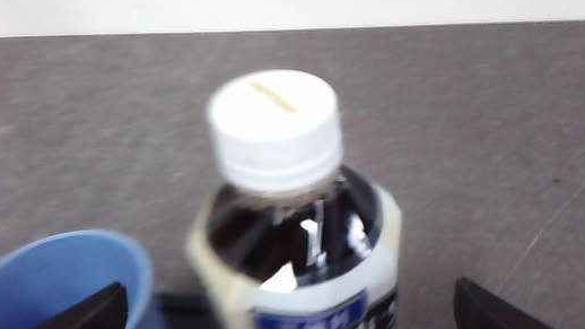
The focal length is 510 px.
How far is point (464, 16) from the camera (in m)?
0.59
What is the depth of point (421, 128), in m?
0.45
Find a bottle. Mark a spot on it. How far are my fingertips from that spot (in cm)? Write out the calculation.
Where the fingertips would meet: pixel (294, 297), depth ≈ 12.3 cm
Bottle: pixel (293, 247), depth ≈ 12.5 cm
Forward = object depth - fingertip depth = 12.5 - 12.3 = 0.2 cm
Right of the fingertips ≈ 0.0 cm
Down from the fingertips ≈ -1.2 cm
Straight-line distance = √(forward² + right² + down²) = √(0.2² + 0.0² + (-1.2)²) = 1.2 cm
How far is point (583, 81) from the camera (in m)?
0.48
